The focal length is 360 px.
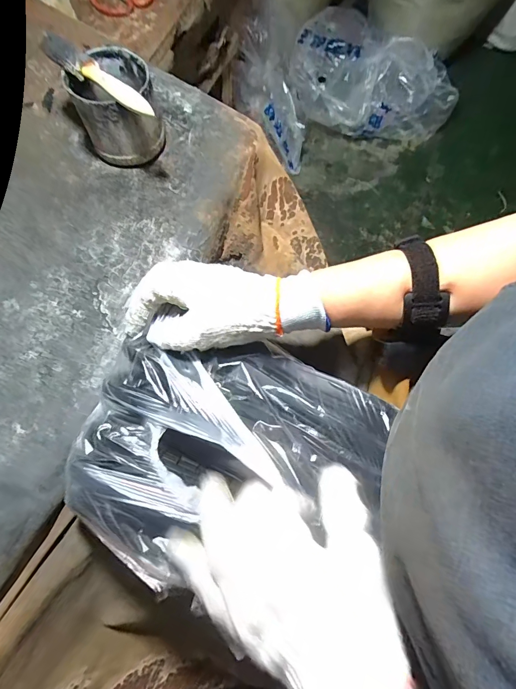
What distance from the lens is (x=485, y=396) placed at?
17.8cm

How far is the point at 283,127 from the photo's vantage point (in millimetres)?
1050

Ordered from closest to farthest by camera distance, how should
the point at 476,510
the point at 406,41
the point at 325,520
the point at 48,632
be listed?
1. the point at 476,510
2. the point at 325,520
3. the point at 48,632
4. the point at 406,41

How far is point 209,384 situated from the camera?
318mm

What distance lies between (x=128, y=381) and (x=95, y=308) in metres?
0.140

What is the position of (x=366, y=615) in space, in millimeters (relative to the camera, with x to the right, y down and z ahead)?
(66, 165, 222)

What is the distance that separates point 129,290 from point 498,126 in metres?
1.332

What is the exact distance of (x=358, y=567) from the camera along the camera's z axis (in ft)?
0.784

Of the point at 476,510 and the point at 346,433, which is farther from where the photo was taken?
the point at 346,433

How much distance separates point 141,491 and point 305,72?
4.027ft

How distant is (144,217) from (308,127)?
955 millimetres

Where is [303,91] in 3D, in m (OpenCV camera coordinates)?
(0.140, -0.776, 1.112)

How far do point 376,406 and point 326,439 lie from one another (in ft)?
0.198

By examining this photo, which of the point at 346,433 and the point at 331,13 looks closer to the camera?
the point at 346,433

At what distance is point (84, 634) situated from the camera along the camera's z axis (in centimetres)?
38.2

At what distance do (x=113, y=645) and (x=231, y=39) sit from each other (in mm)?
1187

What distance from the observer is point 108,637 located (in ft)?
1.323

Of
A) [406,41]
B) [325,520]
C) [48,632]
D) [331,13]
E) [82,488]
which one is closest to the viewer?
[325,520]

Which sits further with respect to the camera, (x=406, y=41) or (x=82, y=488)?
(x=406, y=41)

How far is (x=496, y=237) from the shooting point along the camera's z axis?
29.2cm

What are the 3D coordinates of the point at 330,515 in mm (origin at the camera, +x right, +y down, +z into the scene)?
(51, 120, 255)

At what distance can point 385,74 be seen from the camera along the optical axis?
1038 millimetres

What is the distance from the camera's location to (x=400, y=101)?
1.090 m
